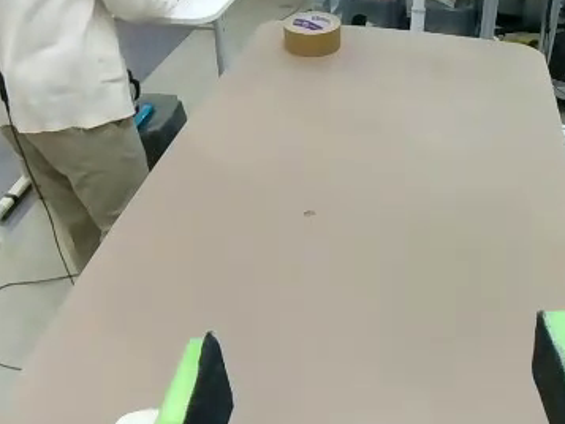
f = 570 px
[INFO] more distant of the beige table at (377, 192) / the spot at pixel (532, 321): The beige table at (377, 192).
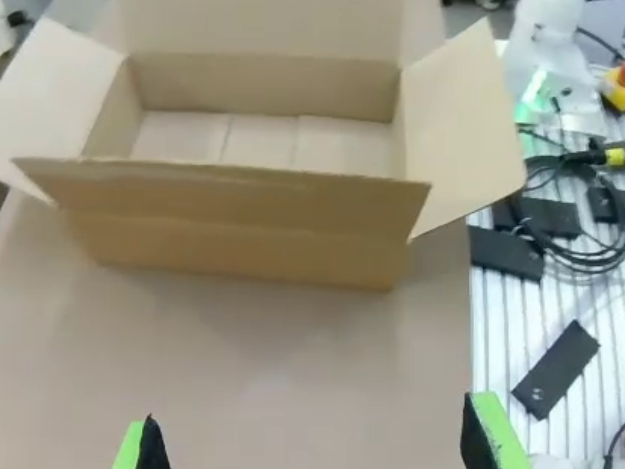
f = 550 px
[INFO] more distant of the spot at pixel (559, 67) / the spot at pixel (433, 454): The spot at pixel (559, 67).
